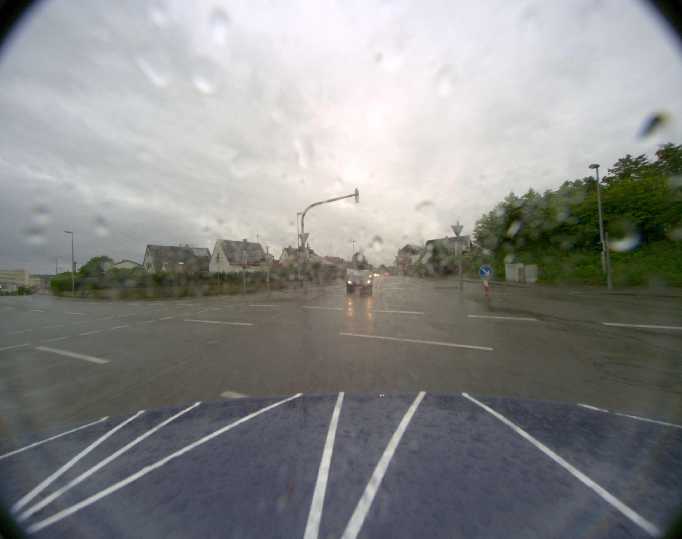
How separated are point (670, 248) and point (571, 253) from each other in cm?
461

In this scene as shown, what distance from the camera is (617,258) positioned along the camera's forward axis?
1634 cm

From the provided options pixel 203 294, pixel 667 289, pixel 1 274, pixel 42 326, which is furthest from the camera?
pixel 1 274

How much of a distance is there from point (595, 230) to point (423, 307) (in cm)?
1789

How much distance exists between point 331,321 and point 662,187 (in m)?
24.9

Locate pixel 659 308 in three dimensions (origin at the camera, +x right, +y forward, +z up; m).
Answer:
(11.29, 8.52, -1.31)

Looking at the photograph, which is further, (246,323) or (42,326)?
(42,326)

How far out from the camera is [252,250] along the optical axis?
48423 mm

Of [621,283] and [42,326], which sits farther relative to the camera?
[621,283]

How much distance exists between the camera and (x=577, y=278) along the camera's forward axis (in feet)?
56.2

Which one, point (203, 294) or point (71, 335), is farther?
point (203, 294)

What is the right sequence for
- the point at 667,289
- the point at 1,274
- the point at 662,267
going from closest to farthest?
the point at 667,289, the point at 662,267, the point at 1,274

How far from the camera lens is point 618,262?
15.9m

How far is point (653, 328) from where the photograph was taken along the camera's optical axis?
20.0ft

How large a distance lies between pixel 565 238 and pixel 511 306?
17.3m

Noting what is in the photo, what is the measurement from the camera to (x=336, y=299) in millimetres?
13091

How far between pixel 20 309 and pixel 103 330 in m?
17.1

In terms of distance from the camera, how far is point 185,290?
22092 millimetres

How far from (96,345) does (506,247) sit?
3364cm

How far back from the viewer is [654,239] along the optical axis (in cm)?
1659

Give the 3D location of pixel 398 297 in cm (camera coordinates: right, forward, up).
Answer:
(309, 1318, -139)

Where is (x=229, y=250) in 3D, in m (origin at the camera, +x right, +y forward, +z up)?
(-20.94, 44.50, 4.07)

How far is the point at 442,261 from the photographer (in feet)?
133
